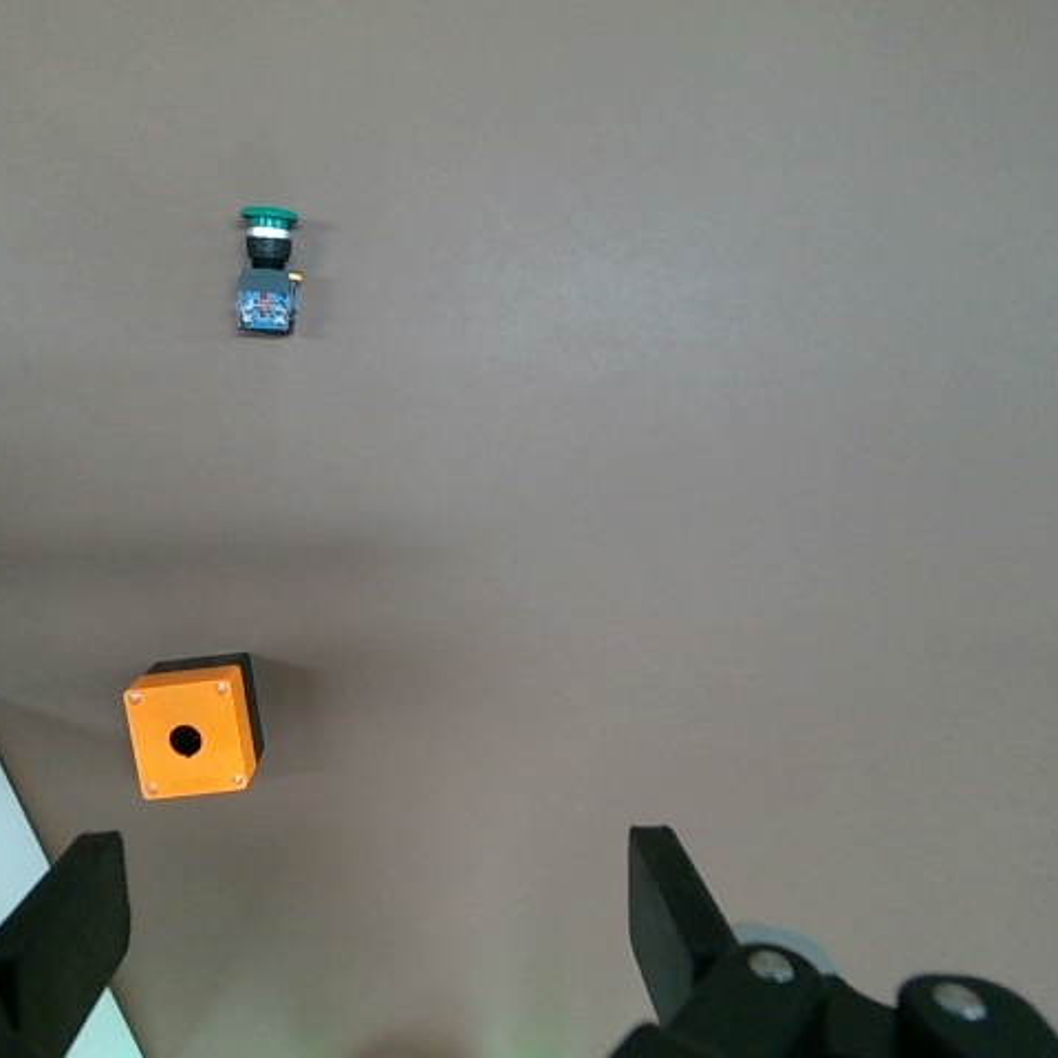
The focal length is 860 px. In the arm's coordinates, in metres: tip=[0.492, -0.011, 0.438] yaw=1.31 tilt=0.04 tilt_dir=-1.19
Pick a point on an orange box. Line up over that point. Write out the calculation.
Orange box: pixel (192, 710)
Going straight down, the gripper lands at: (433, 528)
Error right in the picture ~ -0.160 m
Error up in the picture ~ -0.113 m
Picture right, in the arm's axes = (cos(yaw), sin(yaw)) = (cos(1.31), sin(1.31)) = (0.258, 0.966)
Picture up, in the arm's axes = (-sin(yaw), cos(yaw)) = (-0.966, 0.258)
Move = error right * picture right + error up * picture up = -0.160 * (0.258, 0.966) + (-0.113) * (-0.966, 0.258) = (0.068, -0.184) m
Goal = tip + move = (0.492, -0.011) + (0.068, -0.184) = (0.560, -0.195) m
Distance to move = sqrt(0.068**2 + (-0.184)**2) = 0.196 m
Lined up before the move (within 0.02 m)? 0.196 >= 0.02, so no
